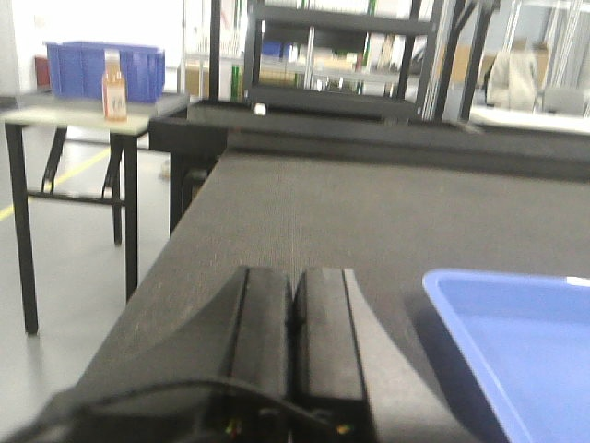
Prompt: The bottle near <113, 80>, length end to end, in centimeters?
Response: 18.1 cm

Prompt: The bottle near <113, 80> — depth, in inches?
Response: 47.7 in

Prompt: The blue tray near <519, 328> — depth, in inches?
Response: 15.9 in

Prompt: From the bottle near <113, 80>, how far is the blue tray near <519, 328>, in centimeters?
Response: 112.7 cm

